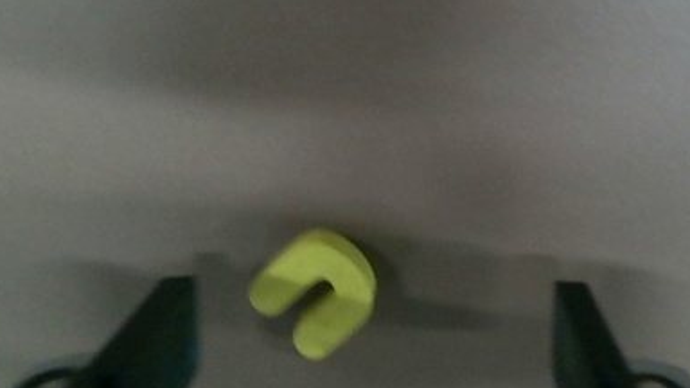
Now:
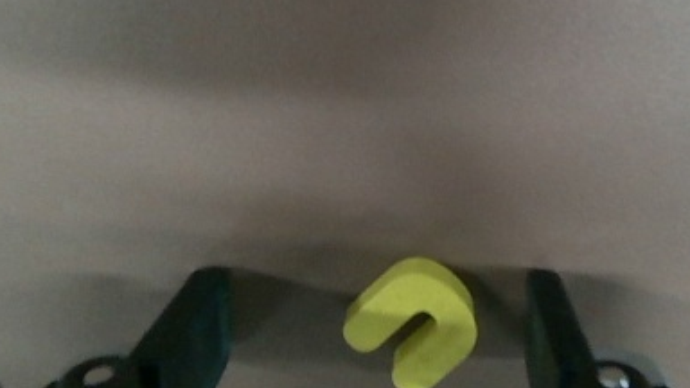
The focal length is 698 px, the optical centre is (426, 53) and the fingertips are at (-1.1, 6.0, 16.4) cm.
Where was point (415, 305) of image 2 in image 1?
[315, 272]
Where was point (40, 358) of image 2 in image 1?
[29, 341]
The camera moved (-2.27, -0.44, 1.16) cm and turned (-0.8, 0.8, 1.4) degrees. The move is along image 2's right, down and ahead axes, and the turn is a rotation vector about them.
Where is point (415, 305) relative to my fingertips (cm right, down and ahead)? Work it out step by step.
Match in image 1: (315, 272)
Lens distortion: small
Corrected for the turn = (315, 272) rotated by (0.8, -0.8, -1.4) degrees = (311, 265)
Disparity in x = 311 − 415 = -104 px
Pixels from centre = 311 − 426 = -115 px
Depth = (focal length × move right − pixels from centre × move ahead) ÷ disparity = (698 × (-2.27) − (-115) × 1.16) ÷ (-104) = (-1584.46 − (-133.4)) ÷ (-104) = -1451.06 ÷ (-104) = 14.0 cm
Right of the camera = (x − centre x) × depth ÷ focal length = (415 − 426) × 14.0 ÷ 698 = -0.2 cm
Down from the camera = (y − centre y) × depth ÷ focal length = (305 − 53) × 14.0 ÷ 698 = 5.1 cm
From the fingertips = (right, down, depth) − fingertips = (-0.2, 5.1, 14.0) − (-1.1, 6.0, 16.4) = (0.9, -0.9, -2.4) cm
Between the fingers? maybe
